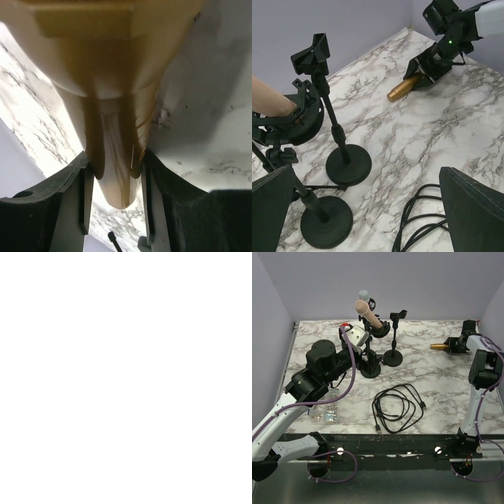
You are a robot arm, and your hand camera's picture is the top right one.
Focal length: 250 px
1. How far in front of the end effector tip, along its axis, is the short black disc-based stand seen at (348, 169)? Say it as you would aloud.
Twenty-four centimetres.
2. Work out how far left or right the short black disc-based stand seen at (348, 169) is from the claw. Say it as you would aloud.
Left by six centimetres.
